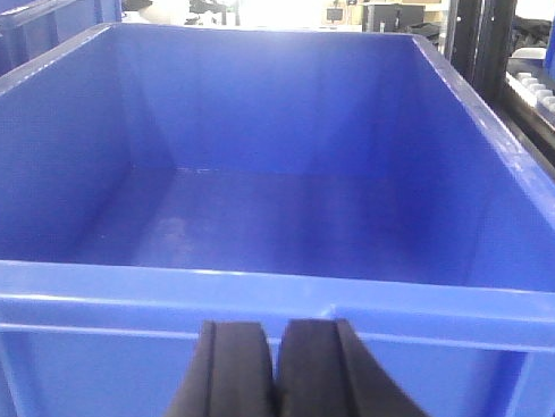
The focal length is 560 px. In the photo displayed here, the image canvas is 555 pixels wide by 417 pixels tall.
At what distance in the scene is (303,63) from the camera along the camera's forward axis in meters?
0.619

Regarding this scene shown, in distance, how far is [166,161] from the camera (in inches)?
26.54

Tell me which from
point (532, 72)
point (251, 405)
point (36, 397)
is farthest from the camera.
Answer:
point (532, 72)

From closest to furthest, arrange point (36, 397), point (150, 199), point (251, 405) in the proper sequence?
point (251, 405) → point (36, 397) → point (150, 199)

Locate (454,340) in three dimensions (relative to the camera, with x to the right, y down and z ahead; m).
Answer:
(0.065, 0.048, 0.207)

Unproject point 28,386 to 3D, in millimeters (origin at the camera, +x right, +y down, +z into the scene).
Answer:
(-106, 76, 242)

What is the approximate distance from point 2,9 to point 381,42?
79.0 centimetres

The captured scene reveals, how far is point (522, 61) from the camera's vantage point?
3.539 feet

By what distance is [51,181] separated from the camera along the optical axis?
0.469m

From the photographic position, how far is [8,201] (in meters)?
0.403

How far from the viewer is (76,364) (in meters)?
0.235

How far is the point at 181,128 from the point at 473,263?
1.325 ft

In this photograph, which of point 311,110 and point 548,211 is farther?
point 311,110

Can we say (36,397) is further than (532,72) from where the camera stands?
No

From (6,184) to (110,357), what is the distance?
0.728ft

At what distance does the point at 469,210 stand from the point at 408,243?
17.2 centimetres

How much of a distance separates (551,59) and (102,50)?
808mm

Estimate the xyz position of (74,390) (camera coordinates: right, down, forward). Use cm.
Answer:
(-8.8, 7.9, 24.4)

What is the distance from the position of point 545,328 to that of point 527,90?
92.2cm

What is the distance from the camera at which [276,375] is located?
9.2 cm

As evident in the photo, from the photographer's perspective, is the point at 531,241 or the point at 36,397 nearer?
the point at 36,397

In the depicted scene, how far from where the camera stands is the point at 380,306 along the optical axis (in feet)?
0.668

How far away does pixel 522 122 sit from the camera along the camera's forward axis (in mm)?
871
